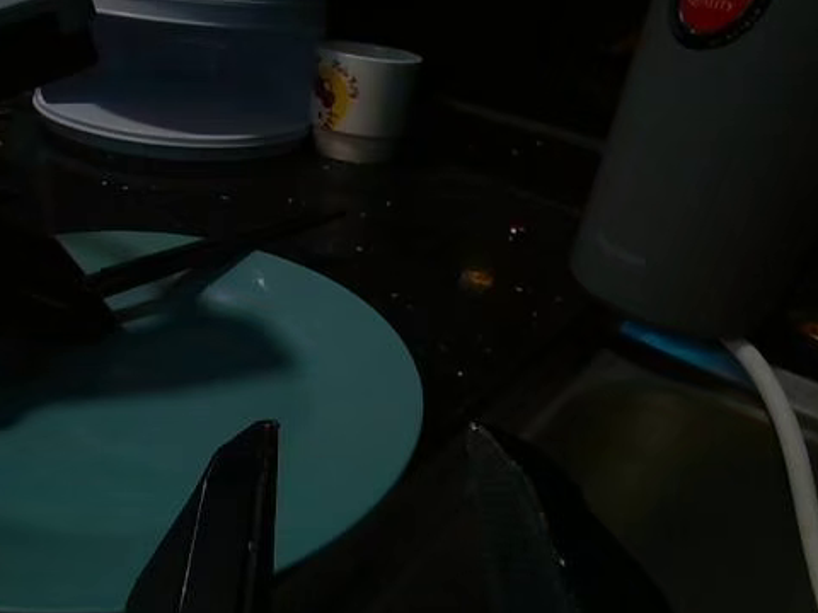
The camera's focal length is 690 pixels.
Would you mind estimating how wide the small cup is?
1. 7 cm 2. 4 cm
1
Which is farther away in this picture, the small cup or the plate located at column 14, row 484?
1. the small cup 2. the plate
1
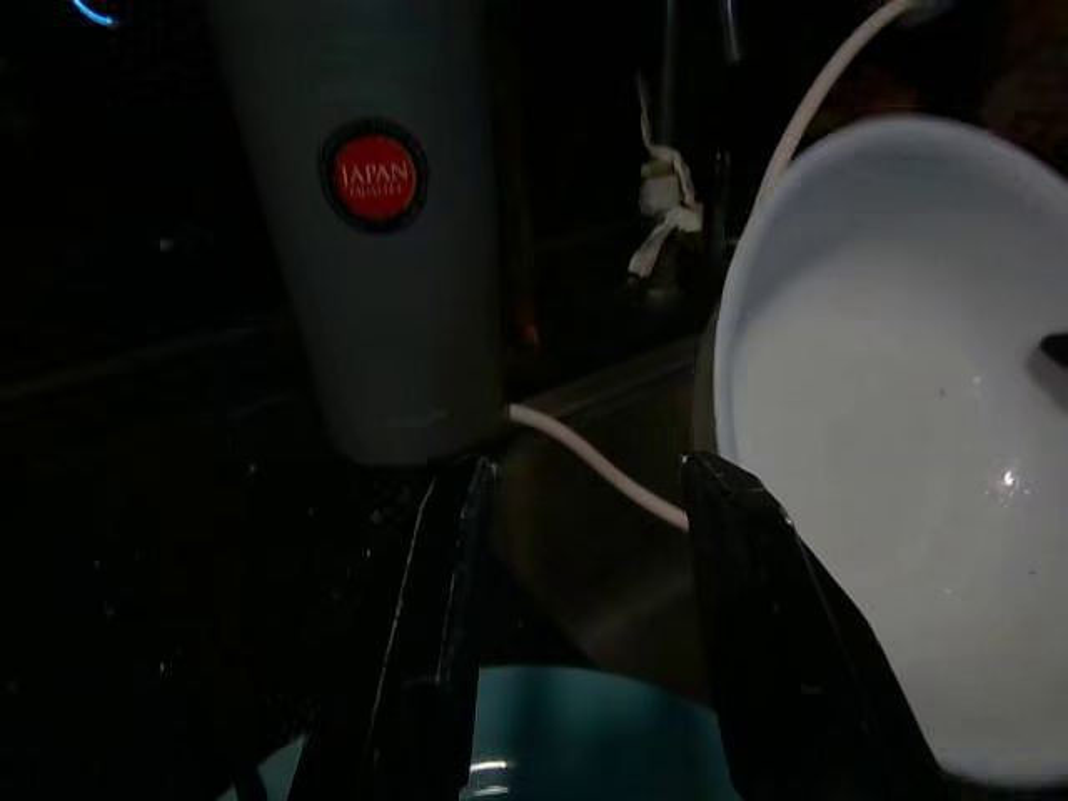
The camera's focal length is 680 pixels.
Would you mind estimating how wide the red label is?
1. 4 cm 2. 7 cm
1
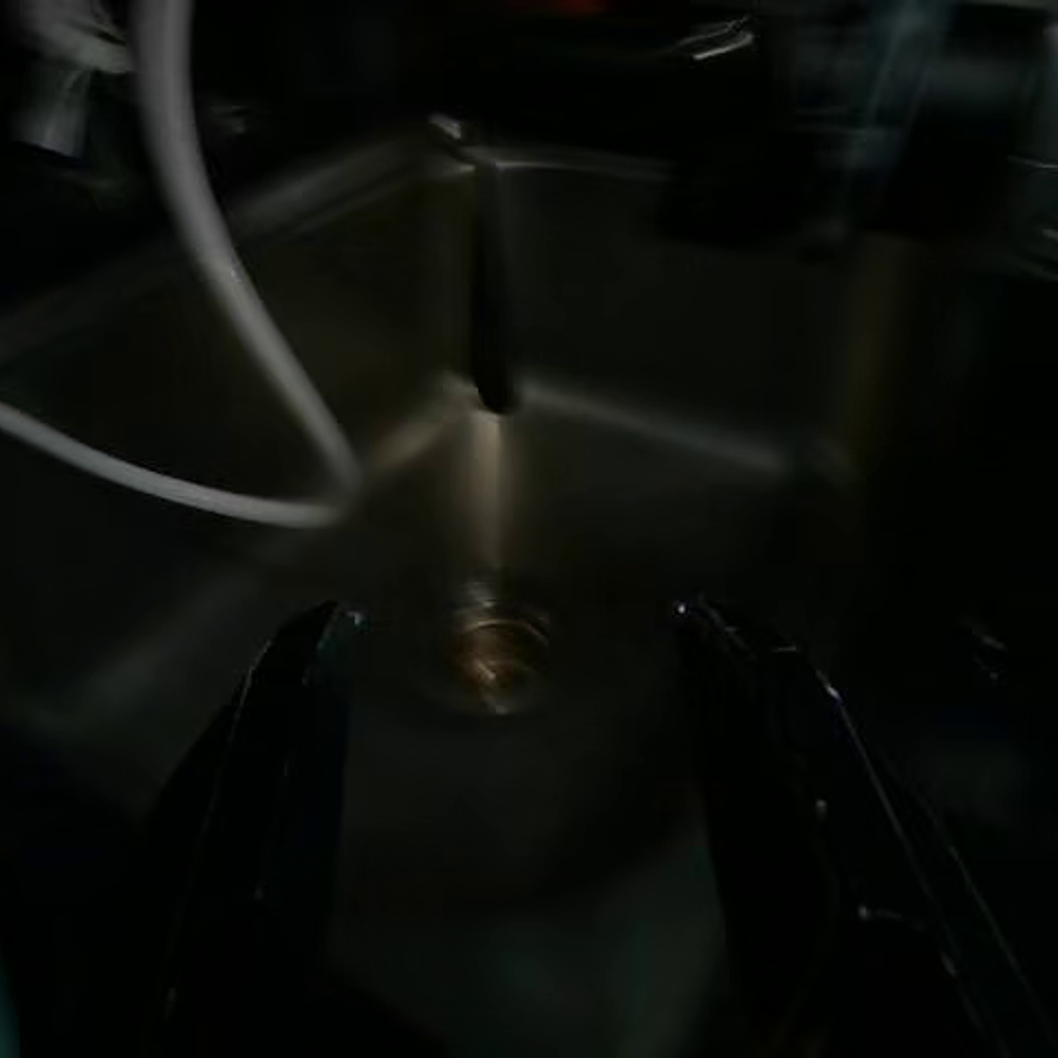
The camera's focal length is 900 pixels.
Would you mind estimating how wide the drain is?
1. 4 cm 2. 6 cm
2
